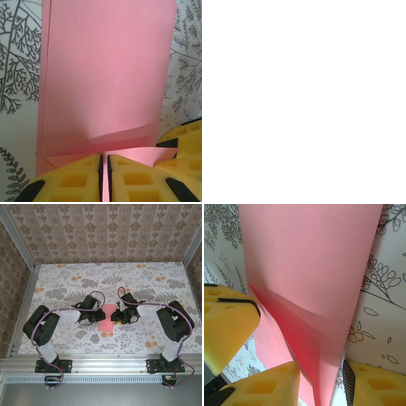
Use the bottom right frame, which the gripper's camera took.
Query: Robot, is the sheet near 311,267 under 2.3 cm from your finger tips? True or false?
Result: False
